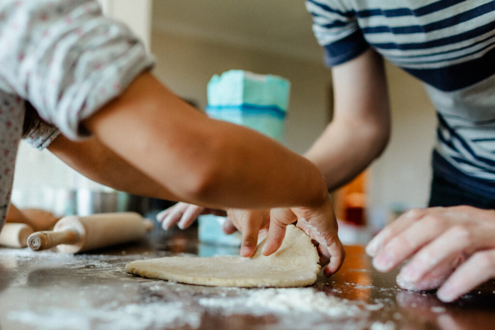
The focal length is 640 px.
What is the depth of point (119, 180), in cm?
82.4
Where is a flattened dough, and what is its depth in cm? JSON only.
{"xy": [241, 267], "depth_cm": 79.5}
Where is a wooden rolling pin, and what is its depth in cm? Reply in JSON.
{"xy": [92, 232], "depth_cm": 91.5}
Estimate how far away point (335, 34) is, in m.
1.007
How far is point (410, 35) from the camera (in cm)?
89.9
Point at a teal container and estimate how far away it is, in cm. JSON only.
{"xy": [248, 112], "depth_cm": 117.9}
